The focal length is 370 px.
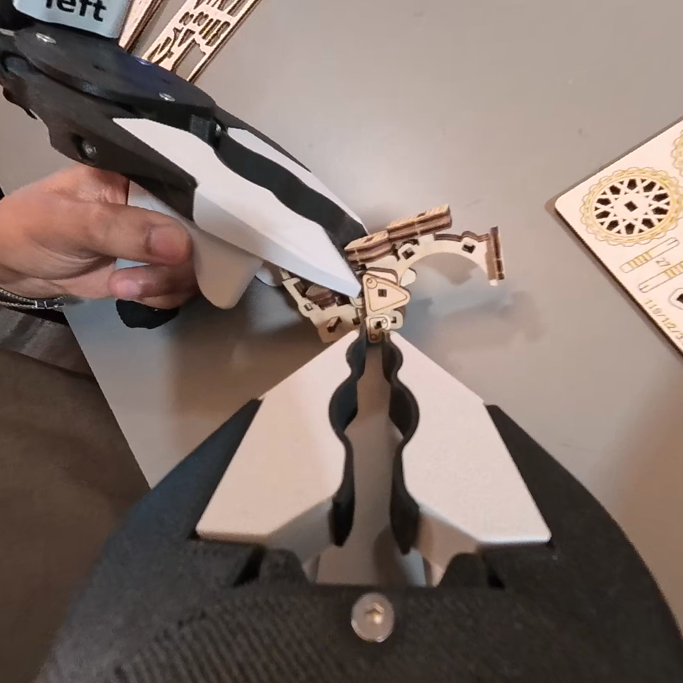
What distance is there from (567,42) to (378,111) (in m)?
0.096

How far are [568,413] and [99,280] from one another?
0.791 ft

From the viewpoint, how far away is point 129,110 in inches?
6.19

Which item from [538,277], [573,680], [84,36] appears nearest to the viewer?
[573,680]

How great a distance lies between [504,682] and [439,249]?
123 millimetres

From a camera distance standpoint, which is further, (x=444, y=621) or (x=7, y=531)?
(x=7, y=531)

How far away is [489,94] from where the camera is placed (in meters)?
0.184

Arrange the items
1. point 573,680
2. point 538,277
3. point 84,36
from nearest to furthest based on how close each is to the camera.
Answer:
point 573,680, point 538,277, point 84,36

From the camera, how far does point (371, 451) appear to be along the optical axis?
155mm

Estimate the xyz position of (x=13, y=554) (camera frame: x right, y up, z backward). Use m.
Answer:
(-0.158, -0.106, -0.190)

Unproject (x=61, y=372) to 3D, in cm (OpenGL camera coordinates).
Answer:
(-18.9, -2.3, -27.2)

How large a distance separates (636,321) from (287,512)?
0.136 m

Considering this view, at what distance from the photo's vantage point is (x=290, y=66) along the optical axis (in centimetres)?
26.6

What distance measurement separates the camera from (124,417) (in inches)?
9.23

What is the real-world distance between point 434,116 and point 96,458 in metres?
0.273

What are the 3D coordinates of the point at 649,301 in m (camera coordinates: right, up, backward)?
(0.111, 0.014, -0.121)

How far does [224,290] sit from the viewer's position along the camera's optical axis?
6.55 inches

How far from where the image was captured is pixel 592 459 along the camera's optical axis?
0.116 meters

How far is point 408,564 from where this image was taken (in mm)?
133

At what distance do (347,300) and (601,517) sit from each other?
115 millimetres

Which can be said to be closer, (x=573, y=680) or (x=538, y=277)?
(x=573, y=680)

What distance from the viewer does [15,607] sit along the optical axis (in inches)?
7.04
